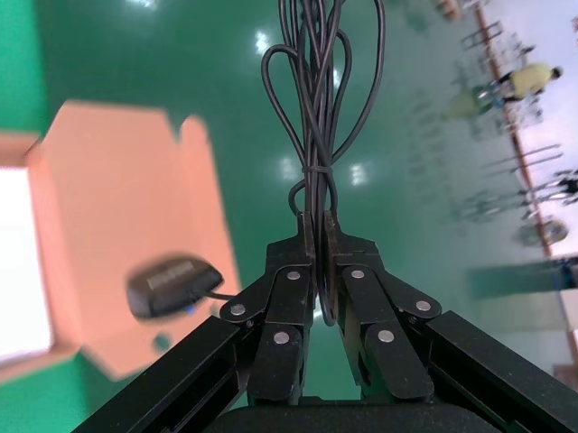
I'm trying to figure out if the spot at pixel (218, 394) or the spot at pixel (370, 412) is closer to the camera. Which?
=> Pretty sure it's the spot at pixel (370, 412).
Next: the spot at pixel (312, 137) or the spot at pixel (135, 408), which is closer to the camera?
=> The spot at pixel (135, 408) is closest.
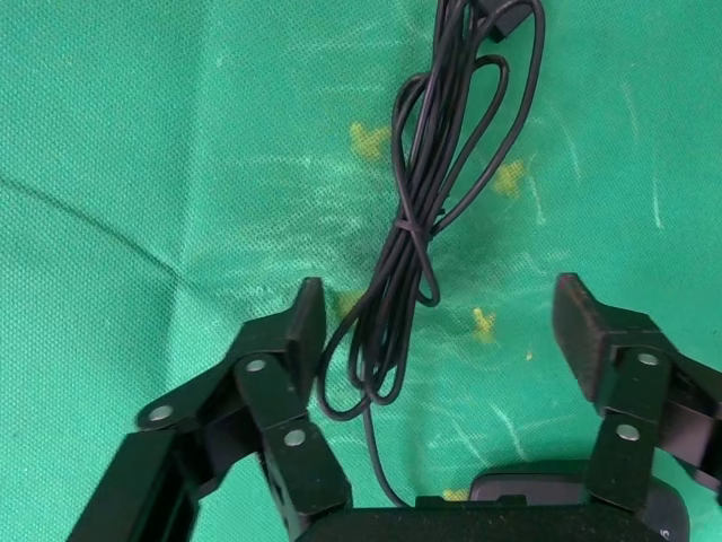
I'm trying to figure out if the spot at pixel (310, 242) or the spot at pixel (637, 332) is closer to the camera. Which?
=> Pretty sure it's the spot at pixel (637, 332).
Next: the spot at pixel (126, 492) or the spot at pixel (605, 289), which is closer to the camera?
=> The spot at pixel (126, 492) is closest.
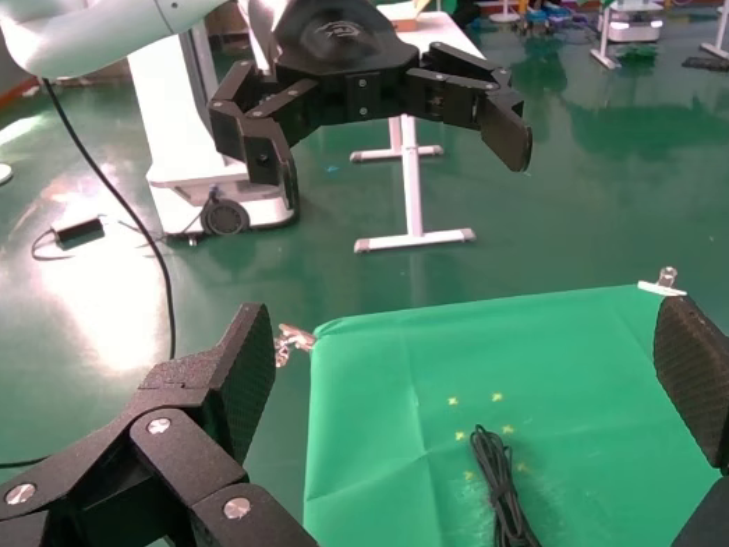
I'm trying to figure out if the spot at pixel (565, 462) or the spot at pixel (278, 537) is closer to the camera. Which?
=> Pretty sure it's the spot at pixel (278, 537).
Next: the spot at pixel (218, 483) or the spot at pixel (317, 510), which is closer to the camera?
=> The spot at pixel (218, 483) is closest.
